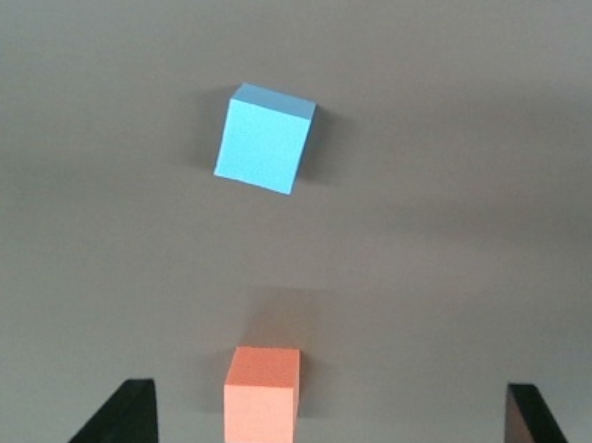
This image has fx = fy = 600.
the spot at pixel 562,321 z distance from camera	21 inches
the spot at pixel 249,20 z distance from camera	18 inches
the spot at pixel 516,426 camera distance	5 inches
